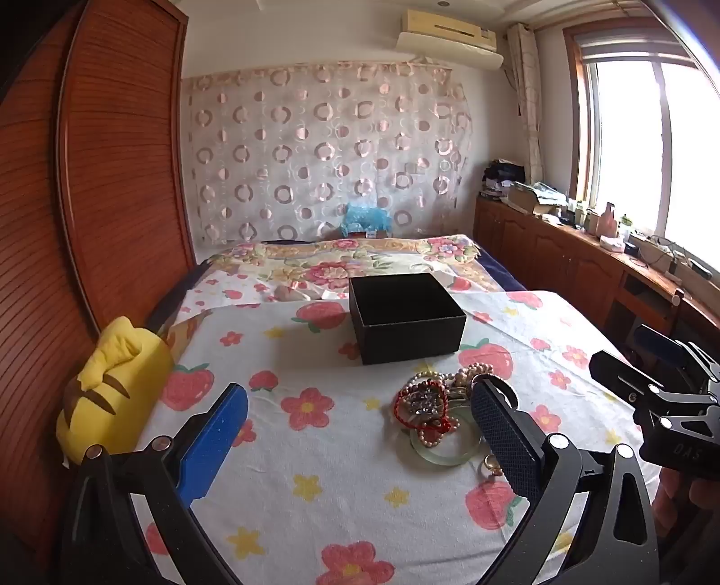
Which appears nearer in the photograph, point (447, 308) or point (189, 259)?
point (447, 308)

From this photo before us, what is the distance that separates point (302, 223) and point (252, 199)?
44.7 centimetres

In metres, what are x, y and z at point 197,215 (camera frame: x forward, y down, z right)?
(1.893, -0.738, -1.321)

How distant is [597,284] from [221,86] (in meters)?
2.78

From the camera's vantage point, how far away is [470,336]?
0.37 m

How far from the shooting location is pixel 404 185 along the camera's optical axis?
202.9 cm

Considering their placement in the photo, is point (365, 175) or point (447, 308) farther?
point (365, 175)

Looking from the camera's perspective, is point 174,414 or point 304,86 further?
point 304,86

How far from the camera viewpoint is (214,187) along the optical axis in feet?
5.95

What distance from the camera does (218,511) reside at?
0.520 feet

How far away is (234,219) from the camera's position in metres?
1.97

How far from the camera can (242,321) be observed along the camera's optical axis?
40.2 centimetres

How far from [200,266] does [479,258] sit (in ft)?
4.60

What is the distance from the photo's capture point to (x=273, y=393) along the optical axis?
28.3 cm

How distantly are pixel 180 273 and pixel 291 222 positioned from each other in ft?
3.77

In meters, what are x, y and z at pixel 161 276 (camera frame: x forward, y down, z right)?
(0.913, -0.120, -0.806)

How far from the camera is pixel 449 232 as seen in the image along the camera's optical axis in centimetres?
222.3
